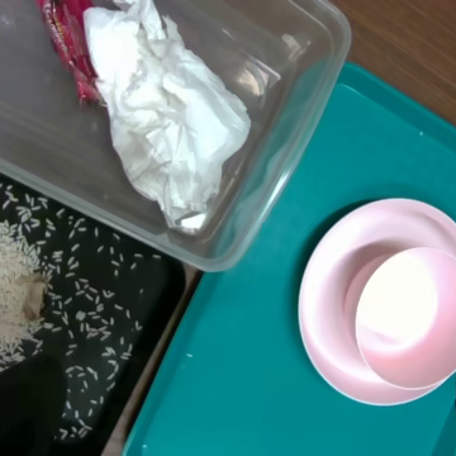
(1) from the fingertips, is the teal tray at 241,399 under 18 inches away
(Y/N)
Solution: Y
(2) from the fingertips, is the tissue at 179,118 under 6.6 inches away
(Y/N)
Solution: N
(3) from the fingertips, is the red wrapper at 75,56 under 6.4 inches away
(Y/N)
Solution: N
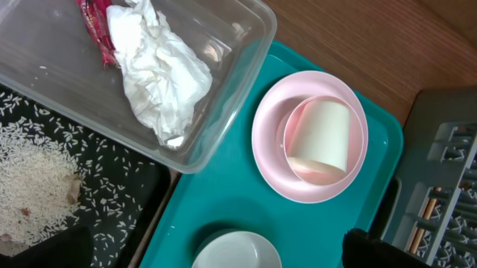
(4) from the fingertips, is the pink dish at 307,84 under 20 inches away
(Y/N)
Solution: Y
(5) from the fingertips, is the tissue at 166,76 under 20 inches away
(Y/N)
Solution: Y
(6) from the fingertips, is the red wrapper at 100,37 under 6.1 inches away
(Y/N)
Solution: N
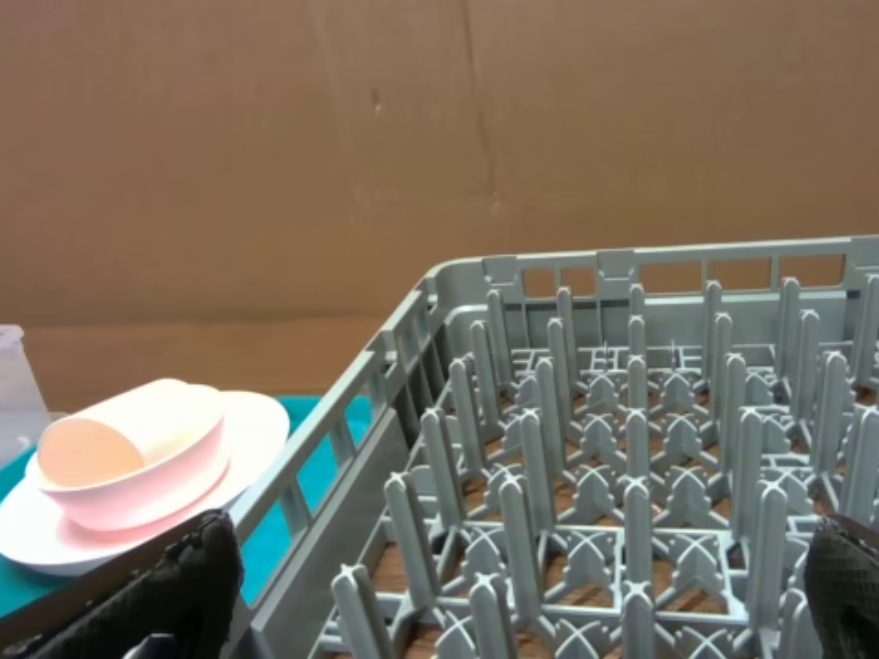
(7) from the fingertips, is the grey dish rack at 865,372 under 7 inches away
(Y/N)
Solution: N
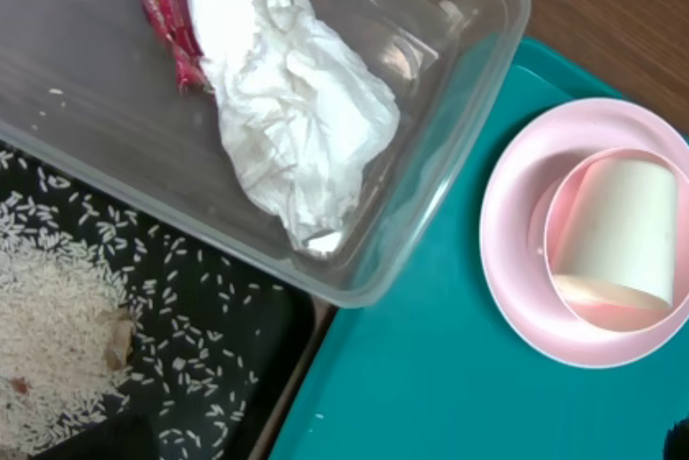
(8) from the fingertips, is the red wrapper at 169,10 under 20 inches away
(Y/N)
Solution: Y
